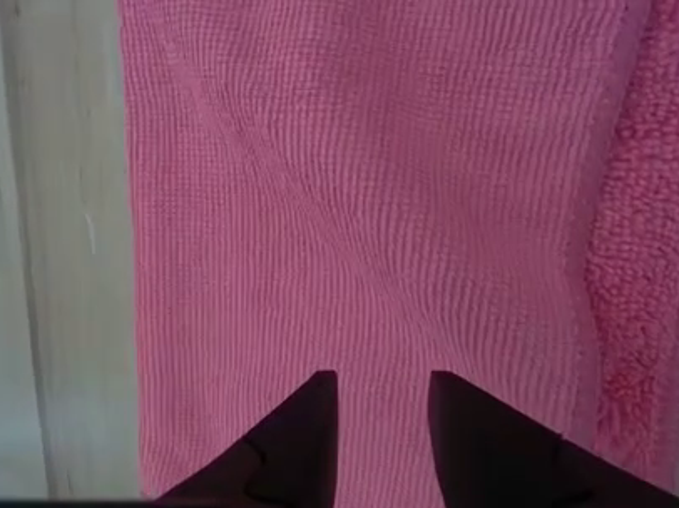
How much does the wrist need to advance for the fingertips to be even with the pink towel at (388, 164)?
=> 0.047 m
Which direction, up or down in its own view, must the hand go to point right at the pink towel at (388, 164)?
=> up
